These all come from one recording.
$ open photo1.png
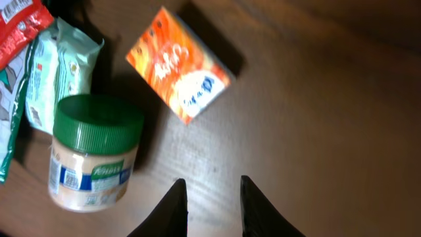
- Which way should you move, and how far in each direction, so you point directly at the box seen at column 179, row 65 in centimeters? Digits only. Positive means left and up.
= 2.2, 4.1
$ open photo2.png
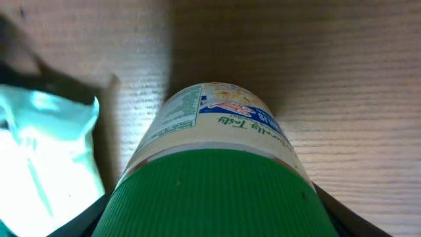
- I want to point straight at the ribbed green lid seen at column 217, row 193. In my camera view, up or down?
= up
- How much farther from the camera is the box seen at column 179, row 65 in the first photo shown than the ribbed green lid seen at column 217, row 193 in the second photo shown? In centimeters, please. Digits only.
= 10.6
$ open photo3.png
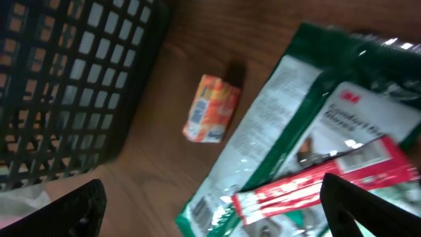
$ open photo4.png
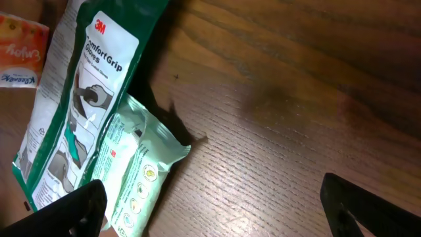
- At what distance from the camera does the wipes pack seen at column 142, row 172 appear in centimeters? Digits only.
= 15.8
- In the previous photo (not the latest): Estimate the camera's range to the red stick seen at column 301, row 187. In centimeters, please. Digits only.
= 18.9
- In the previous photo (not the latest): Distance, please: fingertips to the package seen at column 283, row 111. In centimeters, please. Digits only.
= 15.3
